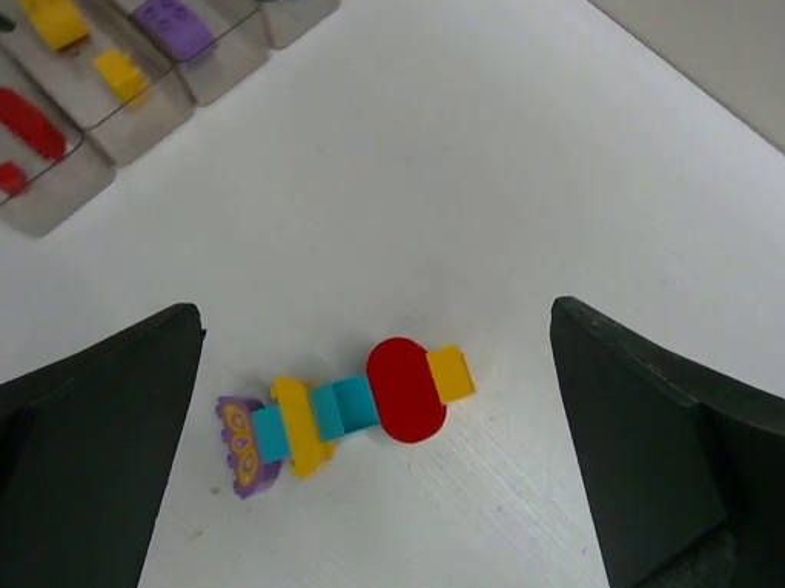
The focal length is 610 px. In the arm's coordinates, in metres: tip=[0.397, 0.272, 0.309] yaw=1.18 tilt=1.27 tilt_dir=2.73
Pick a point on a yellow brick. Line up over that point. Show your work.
Yellow brick: at (119, 69)
Spot straight below the gripper: (361, 416)
Gap right in the picture ~ -0.185 m
Gap up in the picture ~ 0.250 m
Picture right, in the arm's axes = (cos(yaw), sin(yaw)) = (cos(1.18), sin(1.18)) = (0.381, 0.925)
Picture up, in the arm's axes = (-sin(yaw), cos(yaw)) = (-0.925, 0.381)
Move = gap right * picture right + gap up * picture up = -0.185 * (0.381, 0.925) + 0.250 * (-0.925, 0.381) = (-0.302, -0.076) m
New position = tip + move = (0.397, 0.272) + (-0.302, -0.076) = (0.095, 0.196) m
Distance to move = sqrt((-0.302)**2 + (-0.076)**2) = 0.311 m
Lined up before the move (within 0.02 m)? 0.311 >= 0.02, so no
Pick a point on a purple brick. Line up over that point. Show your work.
Purple brick: at (163, 14)
Spot straight below the gripper: (361, 416)
Gap right in the picture ~ -0.156 m
Gap up in the picture ~ 0.294 m
Picture right, in the arm's axes = (cos(yaw), sin(yaw)) = (cos(1.18), sin(1.18)) = (0.381, 0.925)
Picture up, in the arm's axes = (-sin(yaw), cos(yaw)) = (-0.925, 0.381)
Move = gap right * picture right + gap up * picture up = -0.156 * (0.381, 0.925) + 0.294 * (-0.925, 0.381) = (-0.331, -0.032) m
New position = tip + move = (0.397, 0.272) + (-0.331, -0.032) = (0.066, 0.240) m
Distance to move = sqrt((-0.331)**2 + (-0.032)**2) = 0.333 m
Lined up before the move (within 0.02 m)? 0.333 >= 0.02, so no
